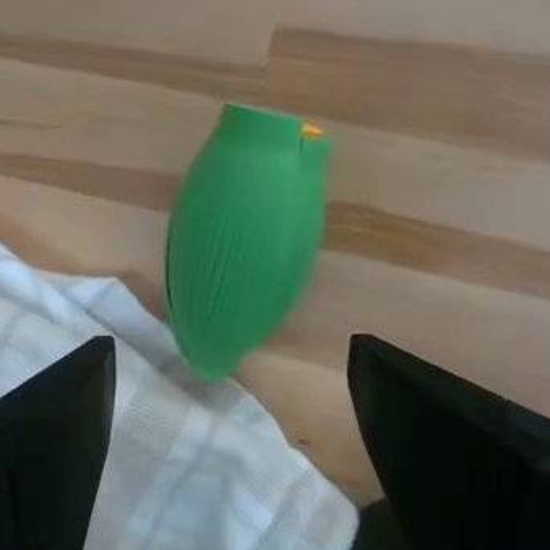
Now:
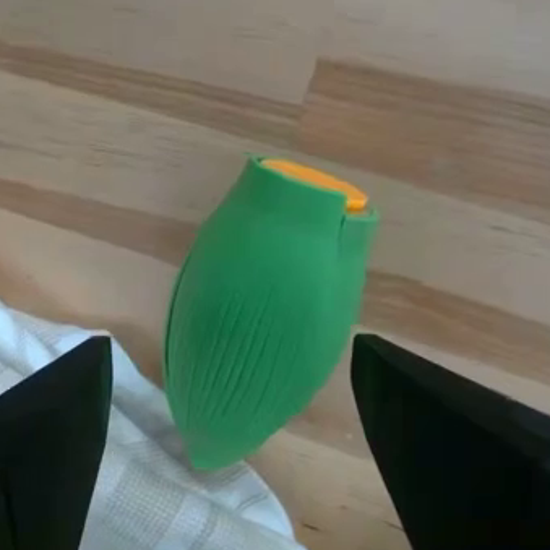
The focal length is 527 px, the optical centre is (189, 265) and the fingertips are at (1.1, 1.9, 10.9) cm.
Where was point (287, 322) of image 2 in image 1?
[260, 237]
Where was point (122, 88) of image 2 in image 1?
[111, 65]
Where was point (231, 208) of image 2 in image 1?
[211, 148]
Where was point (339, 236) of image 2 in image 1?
[301, 155]
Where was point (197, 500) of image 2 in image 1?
[200, 410]
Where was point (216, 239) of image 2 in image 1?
[201, 177]
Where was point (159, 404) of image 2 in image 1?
[164, 337]
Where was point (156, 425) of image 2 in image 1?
[162, 359]
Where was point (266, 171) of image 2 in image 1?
[237, 107]
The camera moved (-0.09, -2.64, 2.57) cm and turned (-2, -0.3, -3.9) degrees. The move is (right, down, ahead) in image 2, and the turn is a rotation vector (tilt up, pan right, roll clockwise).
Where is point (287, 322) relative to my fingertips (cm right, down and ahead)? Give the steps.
In image 1: (260, 237)
Lens distortion: small
Corrected for the turn = (260, 237) rotated by (2, 0.3, 3.9) degrees = (265, 224)
Parallax in y = 224 - 322 = -98 px
Pixels from centre = 224 - 265 = -41 px
Depth = (focal length * move down - pixels from centre * move ahead) / parallax = (527 * (-2.64) - (-41) * 2.57) / (-98) = (-1391.28 - (-105.37)) / (-98) = -1285.91 / (-98) = 13.1 cm
Right of the camera = (x - centre x) * depth / focal length = (287 - 189) * 13.1 / 527 = 2.4 cm
Down from the camera = (y - centre y) * depth / focal length = (322 - 265) * 13.1 / 527 = 1.4 cm
Offset = (right, down, depth) - fingertips = (2.4, 1.4, 13.1) - (1.1, 1.9, 10.9) = (1.3, -0.5, 2.2) cm
Between the fingers? no
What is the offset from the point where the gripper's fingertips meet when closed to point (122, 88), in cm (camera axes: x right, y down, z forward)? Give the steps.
In image 1: (111, 65)
Lens distortion: small
Corrected for the turn = (111, 65) rotated by (2, 0.3, 3.9) degrees = (127, 39)
Parallax in y = 39 - 88 = -49 px
Pixels from centre = 39 - 265 = -226 px
Depth = (focal length * move down - pixels from centre * move ahead) / parallax = (527 * (-2.64) - (-226) * 2.57) / (-49) = (-1391.28 - (-580.82)) / (-49) = -810.46 / (-49) = 16.5 cm
Right of the camera = (x - centre x) * depth / focal length = (122 - 189) * 16.5 / 527 = -2.1 cm
Down from the camera = (y - centre y) * depth / focal length = (88 - 265) * 16.5 / 527 = -5.5 cm
Offset = (right, down, depth) - fingertips = (-2.1, -5.5, 16.5) - (1.1, 1.9, 10.9) = (-3.2, -7.4, 5.6) cm
Between the fingers? no
